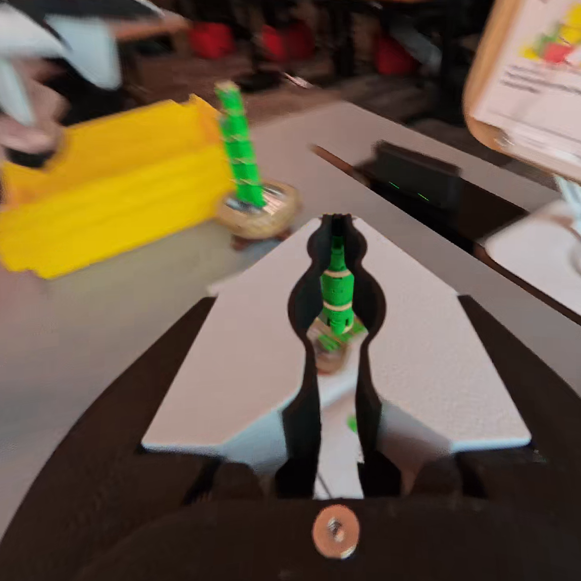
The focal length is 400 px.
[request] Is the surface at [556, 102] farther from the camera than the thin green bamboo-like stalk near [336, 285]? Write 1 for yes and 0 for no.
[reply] 1
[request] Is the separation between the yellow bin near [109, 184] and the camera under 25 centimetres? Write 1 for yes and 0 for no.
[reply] 0
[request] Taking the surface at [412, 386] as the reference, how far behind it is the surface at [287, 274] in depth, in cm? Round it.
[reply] 3 centimetres
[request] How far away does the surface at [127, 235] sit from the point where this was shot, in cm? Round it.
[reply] 52 centimetres
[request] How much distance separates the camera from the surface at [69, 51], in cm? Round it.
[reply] 27 centimetres
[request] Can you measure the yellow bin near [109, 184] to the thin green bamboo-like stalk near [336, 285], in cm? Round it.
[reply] 41 centimetres
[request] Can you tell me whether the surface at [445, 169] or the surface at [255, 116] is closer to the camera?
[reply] the surface at [445, 169]
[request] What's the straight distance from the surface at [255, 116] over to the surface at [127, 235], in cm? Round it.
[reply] 256 centimetres
